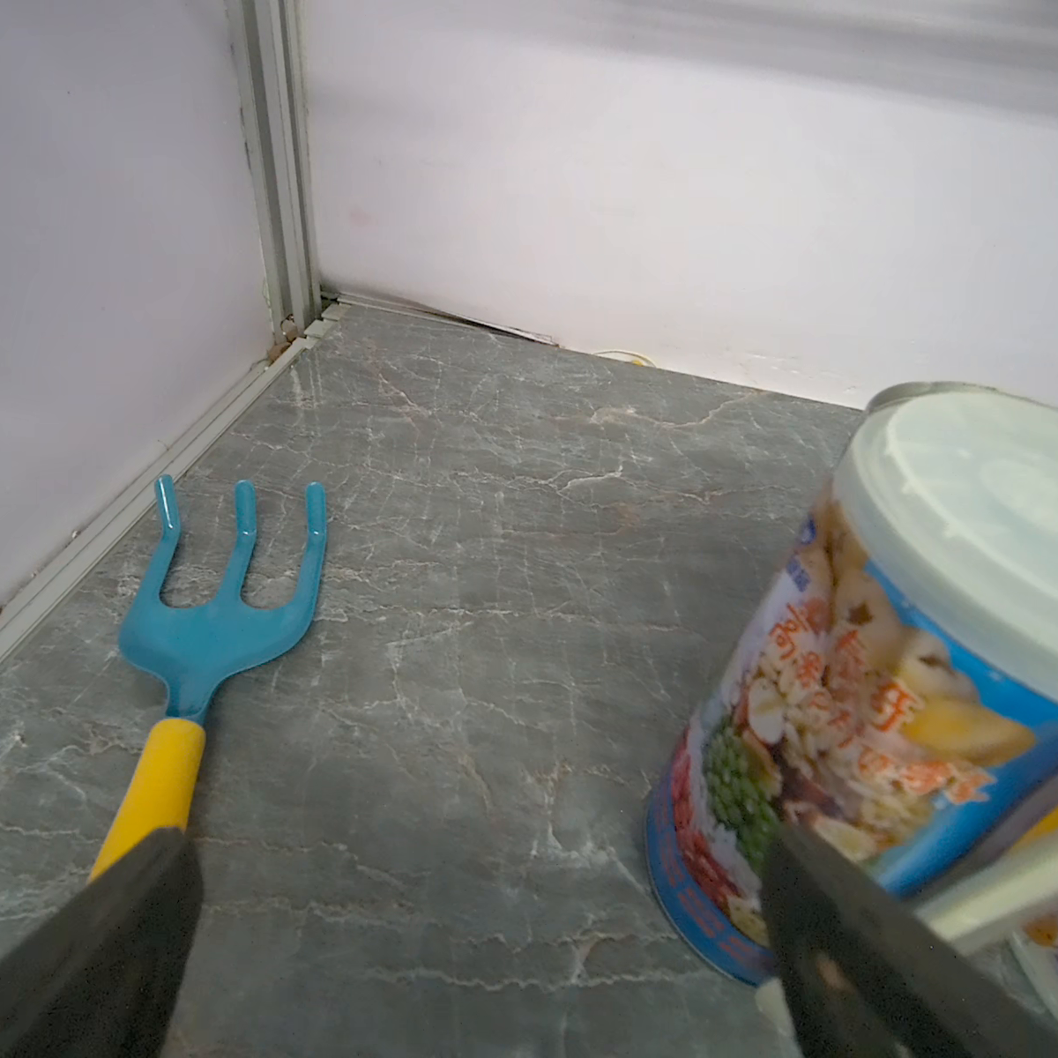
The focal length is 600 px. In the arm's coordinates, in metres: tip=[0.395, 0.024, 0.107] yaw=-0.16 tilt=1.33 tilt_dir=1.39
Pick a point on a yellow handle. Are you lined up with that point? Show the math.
Yellow handle: pixel (166, 773)
Where the gripper would land if it went straight down: (442, 1019)
Offset right in the image ~ -0.087 m
Offset up in the image ~ 0.051 m
Image right, in the arm's axes = (cos(yaw), sin(yaw)) = (cos(-0.16), sin(-0.16)) = (0.987, -0.159)
Image up, in the arm's axes = (-sin(yaw), cos(yaw)) = (0.159, 0.987)
Move = offset right * image right + offset up * image up = -0.087 * (0.987, -0.159) + 0.051 * (0.159, 0.987) = (-0.078, 0.064) m
Goal = tip + move = (0.395, 0.024) + (-0.078, 0.064) = (0.317, 0.088) m
Length of the move = sqrt((-0.078)**2 + 0.064**2) = 0.101 m
Lined up (within 0.02 m)? 0.101 >= 0.02, so no
